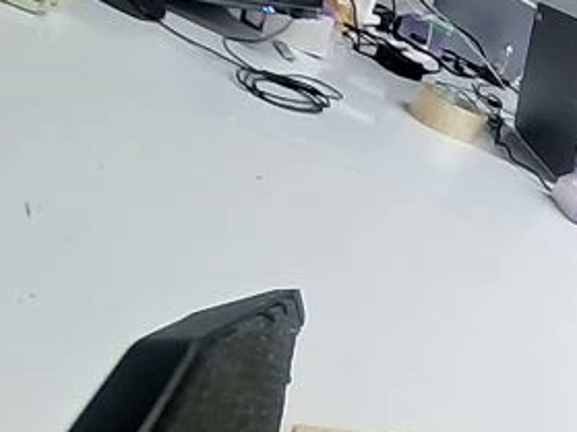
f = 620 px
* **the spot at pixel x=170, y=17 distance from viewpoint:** 80.1 cm
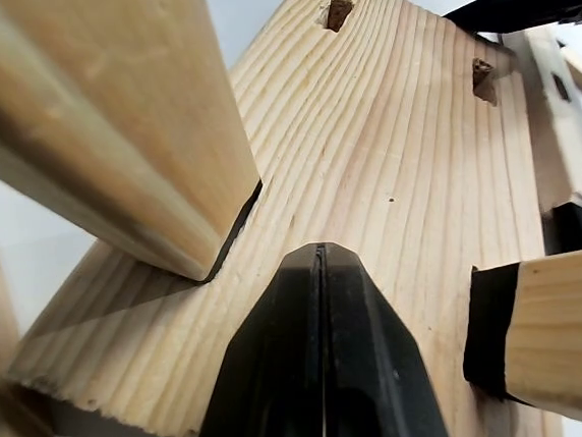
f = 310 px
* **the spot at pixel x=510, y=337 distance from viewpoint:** 8.4 cm
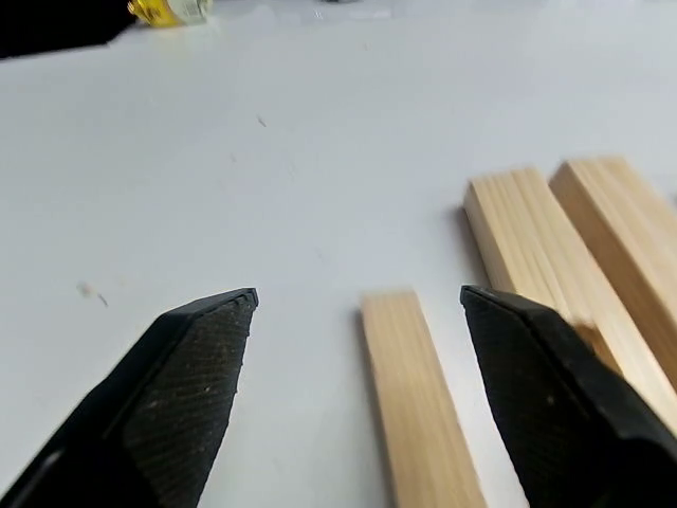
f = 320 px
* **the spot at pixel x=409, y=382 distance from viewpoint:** 12.0 cm
